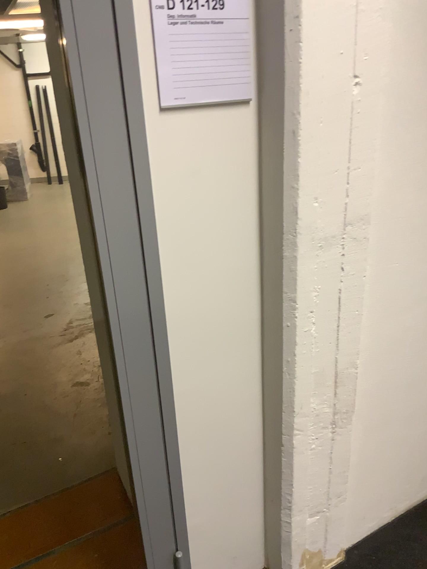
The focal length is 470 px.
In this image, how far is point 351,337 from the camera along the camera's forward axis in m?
1.28

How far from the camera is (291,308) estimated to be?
3.76 feet

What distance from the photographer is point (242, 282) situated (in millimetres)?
1197

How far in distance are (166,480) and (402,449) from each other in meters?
0.86

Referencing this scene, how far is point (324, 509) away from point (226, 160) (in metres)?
1.13

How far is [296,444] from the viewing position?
1.32 m

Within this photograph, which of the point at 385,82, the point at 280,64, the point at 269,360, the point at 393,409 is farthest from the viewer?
the point at 393,409

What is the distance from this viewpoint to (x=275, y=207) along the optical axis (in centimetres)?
111

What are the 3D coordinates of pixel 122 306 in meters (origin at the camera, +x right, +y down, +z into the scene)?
(-0.20, 0.06, 1.05)

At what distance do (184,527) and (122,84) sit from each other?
1.20 m

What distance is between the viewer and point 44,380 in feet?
10.8

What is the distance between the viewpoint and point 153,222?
1.03m

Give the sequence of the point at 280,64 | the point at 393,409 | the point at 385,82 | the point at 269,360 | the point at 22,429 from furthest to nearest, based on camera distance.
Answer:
the point at 22,429 > the point at 393,409 > the point at 269,360 > the point at 385,82 > the point at 280,64

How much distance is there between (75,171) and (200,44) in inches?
14.5

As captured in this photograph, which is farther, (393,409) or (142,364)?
(393,409)

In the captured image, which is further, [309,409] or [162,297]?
[309,409]

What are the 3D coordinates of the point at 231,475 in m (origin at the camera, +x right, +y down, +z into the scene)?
(0.06, 0.59, 1.41)

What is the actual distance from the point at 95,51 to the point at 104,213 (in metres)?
0.30

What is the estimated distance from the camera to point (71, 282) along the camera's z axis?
10.8 ft

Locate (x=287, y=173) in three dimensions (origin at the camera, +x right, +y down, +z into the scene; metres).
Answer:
(0.16, -0.23, 1.02)

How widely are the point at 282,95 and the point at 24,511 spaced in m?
2.03

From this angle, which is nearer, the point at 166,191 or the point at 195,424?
the point at 166,191

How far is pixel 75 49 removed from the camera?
33.4 inches
